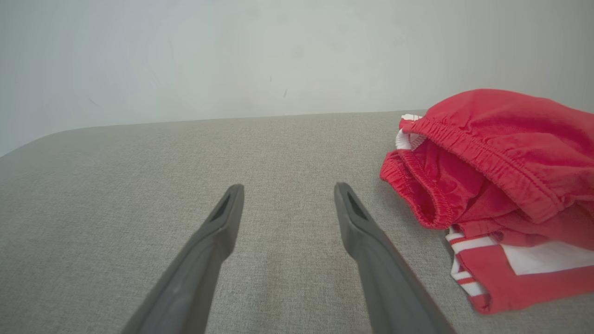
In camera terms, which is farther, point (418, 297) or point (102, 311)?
point (102, 311)

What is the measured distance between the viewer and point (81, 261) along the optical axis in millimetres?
190

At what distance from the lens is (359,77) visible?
532mm

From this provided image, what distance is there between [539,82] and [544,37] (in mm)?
97

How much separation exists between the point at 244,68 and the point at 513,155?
0.534 meters

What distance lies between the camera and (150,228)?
0.210 meters

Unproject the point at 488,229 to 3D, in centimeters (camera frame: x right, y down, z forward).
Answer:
(13.6, 4.6, 15.6)

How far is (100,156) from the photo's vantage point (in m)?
0.328

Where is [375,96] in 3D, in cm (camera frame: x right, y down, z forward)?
(19.2, -16.7, 55.2)

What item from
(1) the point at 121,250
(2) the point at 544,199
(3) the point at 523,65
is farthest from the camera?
(3) the point at 523,65

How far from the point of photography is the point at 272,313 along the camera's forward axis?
14.9 centimetres

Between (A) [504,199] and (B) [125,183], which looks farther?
(B) [125,183]

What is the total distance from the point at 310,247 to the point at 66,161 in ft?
1.281

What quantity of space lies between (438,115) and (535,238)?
0.110 metres

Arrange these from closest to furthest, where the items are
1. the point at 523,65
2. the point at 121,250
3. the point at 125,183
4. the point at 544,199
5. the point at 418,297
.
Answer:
the point at 418,297 → the point at 544,199 → the point at 121,250 → the point at 125,183 → the point at 523,65

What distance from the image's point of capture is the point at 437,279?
0.507ft

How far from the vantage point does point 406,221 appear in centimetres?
19.2

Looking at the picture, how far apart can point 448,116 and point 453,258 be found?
0.105 m

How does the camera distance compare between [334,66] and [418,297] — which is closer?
[418,297]

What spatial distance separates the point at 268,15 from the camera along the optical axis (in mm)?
480

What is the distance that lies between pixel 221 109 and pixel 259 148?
0.358 metres

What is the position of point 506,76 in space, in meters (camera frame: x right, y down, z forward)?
(0.471, -0.199, 0.489)

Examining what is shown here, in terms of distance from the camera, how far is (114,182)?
27.0 centimetres
